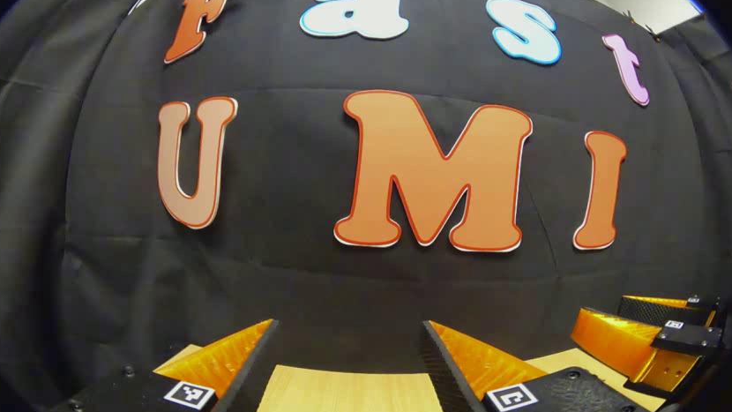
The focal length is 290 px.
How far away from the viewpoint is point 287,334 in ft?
0.865

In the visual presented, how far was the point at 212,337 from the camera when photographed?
0.301 m

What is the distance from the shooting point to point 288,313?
0.859 ft

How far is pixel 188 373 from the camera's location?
0.249 feet

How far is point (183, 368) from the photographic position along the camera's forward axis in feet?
0.256

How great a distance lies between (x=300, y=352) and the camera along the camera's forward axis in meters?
0.265
